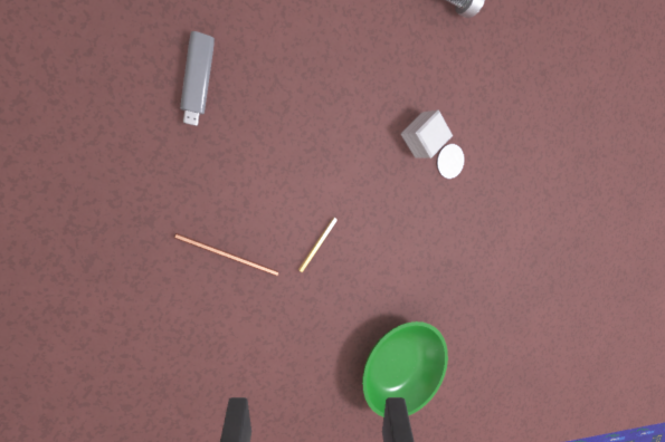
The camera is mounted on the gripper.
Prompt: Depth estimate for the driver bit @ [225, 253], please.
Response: 27.1 centimetres

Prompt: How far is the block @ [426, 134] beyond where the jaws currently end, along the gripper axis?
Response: 20.9 centimetres

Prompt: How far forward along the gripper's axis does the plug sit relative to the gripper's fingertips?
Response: 16.8 centimetres

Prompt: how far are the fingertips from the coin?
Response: 25.6 centimetres

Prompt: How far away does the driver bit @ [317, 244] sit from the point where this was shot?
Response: 29.7 centimetres

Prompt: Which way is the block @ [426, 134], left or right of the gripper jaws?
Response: right

